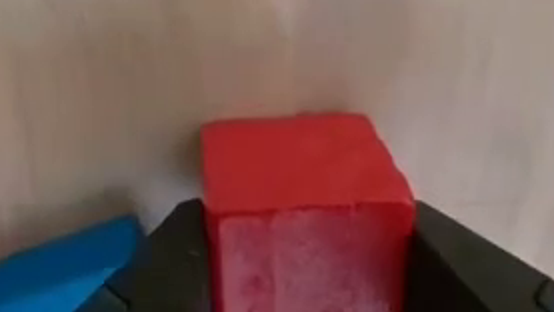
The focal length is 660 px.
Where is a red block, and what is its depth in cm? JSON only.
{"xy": [309, 203], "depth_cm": 9.0}
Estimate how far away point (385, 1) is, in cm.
10.9
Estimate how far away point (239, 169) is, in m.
0.099
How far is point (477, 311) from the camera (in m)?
0.072
